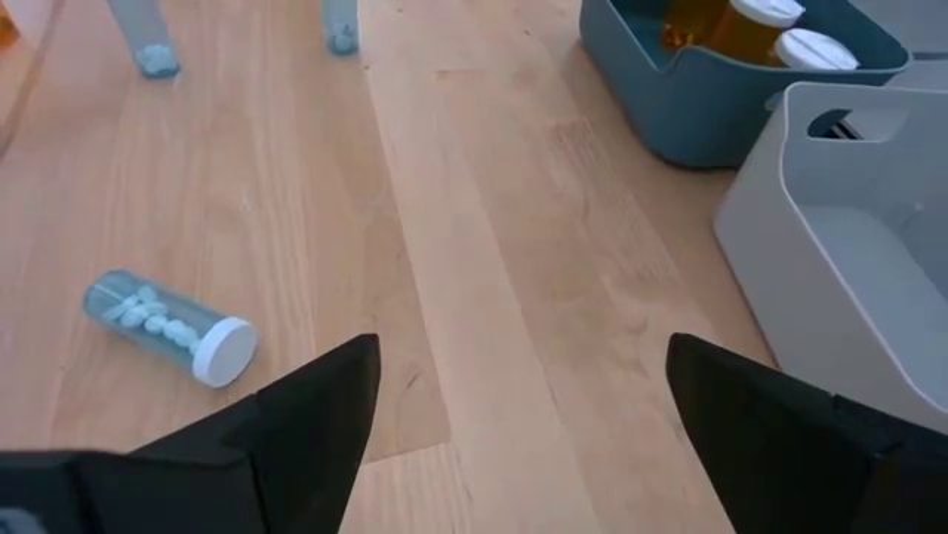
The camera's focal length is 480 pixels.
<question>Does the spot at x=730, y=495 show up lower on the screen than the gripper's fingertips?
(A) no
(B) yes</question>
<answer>(B)</answer>
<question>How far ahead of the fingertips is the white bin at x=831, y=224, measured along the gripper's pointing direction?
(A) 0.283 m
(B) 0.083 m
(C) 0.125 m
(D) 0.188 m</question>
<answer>(D)</answer>
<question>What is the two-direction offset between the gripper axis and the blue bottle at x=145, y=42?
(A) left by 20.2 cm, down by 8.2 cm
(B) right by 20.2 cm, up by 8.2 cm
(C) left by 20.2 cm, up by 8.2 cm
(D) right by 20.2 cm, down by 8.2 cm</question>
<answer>(C)</answer>
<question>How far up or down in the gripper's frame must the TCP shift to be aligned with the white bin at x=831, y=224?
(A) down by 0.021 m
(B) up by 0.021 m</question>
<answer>(A)</answer>
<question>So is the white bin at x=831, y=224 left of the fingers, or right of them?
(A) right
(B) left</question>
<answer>(A)</answer>
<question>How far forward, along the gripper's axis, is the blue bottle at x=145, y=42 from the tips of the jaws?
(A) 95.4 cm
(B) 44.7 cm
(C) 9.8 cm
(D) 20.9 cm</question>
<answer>(D)</answer>
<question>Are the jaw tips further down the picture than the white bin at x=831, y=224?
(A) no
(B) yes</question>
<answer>(B)</answer>
